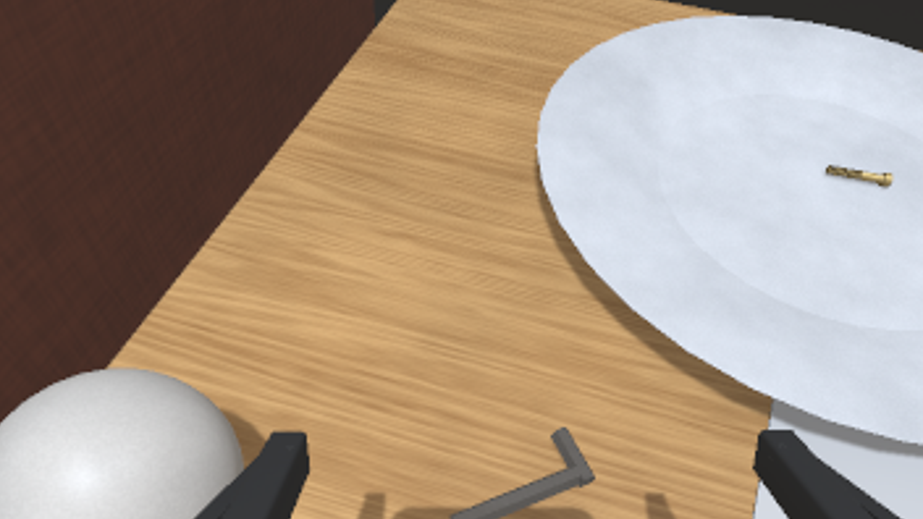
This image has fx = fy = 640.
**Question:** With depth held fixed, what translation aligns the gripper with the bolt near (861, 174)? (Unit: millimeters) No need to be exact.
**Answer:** right by 161 and up by 18

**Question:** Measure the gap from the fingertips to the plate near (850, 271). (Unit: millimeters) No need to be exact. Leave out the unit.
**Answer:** 202

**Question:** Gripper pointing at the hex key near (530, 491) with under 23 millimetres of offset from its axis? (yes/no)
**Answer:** No.

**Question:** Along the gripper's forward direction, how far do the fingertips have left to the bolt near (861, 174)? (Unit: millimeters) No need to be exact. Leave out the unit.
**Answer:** 192

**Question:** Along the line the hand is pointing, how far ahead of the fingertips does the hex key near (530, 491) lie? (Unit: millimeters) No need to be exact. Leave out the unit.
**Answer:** 65

